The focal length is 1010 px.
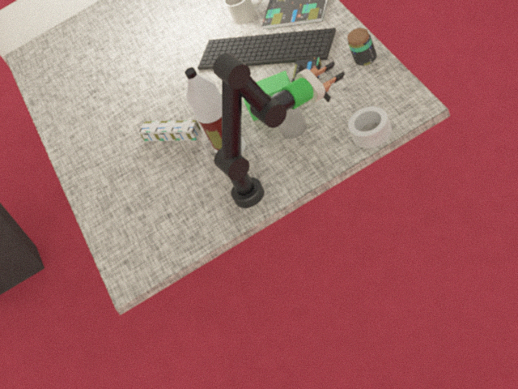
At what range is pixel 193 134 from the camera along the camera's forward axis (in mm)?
2951

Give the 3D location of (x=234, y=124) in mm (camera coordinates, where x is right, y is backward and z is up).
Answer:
(-62, -2555, 177)

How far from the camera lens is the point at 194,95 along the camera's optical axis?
2.698m

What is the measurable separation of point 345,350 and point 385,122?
784 millimetres

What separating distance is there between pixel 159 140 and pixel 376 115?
68.2 cm

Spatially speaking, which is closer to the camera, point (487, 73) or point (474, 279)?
point (474, 279)

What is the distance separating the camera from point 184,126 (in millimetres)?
2966

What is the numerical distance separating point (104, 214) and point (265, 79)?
1.975 ft

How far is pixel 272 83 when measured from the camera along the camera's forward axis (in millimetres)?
2896

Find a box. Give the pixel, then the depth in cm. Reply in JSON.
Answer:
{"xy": [170, 130], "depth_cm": 297.4}

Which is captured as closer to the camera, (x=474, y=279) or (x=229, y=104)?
(x=229, y=104)

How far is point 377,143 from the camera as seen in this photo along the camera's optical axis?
2.694 metres

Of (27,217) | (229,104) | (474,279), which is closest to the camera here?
(229,104)

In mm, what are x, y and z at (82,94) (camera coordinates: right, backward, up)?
(-580, -3312, 328)

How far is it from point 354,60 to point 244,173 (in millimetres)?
547

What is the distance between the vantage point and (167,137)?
299.8 cm

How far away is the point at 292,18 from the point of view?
3164 mm

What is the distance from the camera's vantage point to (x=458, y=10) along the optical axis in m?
3.908
